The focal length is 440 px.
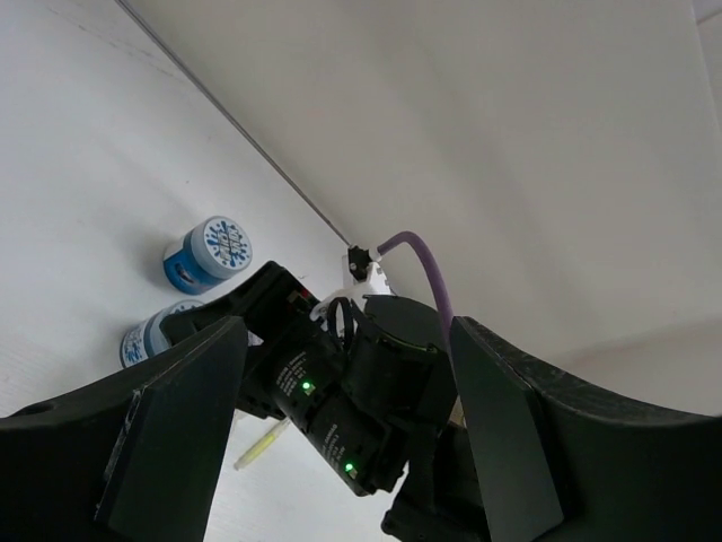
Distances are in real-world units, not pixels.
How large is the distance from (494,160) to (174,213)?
0.454 metres

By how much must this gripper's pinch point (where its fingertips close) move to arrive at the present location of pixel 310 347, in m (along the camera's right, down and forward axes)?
(-0.032, 0.033, 0.161)

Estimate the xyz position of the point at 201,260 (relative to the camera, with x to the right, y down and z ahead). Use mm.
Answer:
(-159, -17, 432)

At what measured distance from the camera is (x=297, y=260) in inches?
25.55

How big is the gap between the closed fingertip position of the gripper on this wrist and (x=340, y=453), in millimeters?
146

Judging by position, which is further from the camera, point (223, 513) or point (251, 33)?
point (251, 33)

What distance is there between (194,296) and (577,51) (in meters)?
0.542

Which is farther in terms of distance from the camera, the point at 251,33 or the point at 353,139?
the point at 353,139

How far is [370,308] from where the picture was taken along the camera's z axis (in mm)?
253

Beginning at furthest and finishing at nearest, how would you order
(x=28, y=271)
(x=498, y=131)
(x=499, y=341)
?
1. (x=498, y=131)
2. (x=28, y=271)
3. (x=499, y=341)

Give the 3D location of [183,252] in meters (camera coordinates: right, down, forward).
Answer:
(-0.182, -0.025, 0.442)

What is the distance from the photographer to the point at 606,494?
0.191 ft

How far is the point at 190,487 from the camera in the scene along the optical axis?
102mm

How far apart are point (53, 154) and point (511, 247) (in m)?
0.663

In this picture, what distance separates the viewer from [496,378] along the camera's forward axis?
0.318 ft

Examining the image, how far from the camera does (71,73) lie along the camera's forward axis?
0.457 metres

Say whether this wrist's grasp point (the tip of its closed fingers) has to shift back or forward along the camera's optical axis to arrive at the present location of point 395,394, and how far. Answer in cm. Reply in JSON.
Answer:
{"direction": "forward", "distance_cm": 9.9}

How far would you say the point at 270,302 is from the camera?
30.7cm

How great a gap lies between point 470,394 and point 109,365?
365 millimetres

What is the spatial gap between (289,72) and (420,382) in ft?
1.699

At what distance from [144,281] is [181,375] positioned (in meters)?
0.385

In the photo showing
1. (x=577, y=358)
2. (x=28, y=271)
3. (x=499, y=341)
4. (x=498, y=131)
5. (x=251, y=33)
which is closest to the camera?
(x=499, y=341)

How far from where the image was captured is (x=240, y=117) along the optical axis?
668mm

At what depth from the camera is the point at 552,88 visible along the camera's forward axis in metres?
0.575

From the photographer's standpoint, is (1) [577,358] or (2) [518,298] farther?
(1) [577,358]

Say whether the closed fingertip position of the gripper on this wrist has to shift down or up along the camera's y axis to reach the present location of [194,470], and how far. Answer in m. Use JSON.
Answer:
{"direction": "down", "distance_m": 0.030}

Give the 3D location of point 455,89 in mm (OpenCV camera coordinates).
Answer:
(123, -253, 594)
